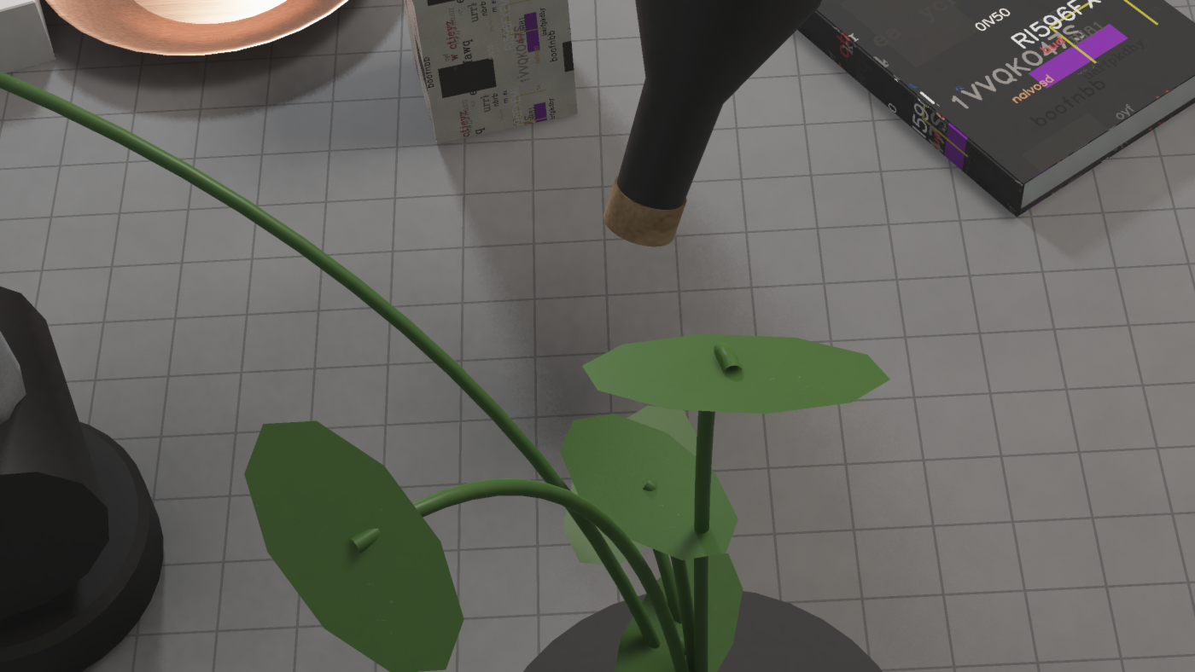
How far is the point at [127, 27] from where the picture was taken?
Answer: 1082 mm
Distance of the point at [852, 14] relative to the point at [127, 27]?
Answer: 372 mm
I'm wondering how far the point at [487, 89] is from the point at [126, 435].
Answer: 241 mm
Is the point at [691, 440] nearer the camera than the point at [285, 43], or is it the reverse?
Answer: the point at [691, 440]
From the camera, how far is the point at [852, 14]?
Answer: 1047 mm
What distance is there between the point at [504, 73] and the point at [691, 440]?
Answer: 414 mm
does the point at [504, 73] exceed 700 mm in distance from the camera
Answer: yes
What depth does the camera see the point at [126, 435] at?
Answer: 941 mm
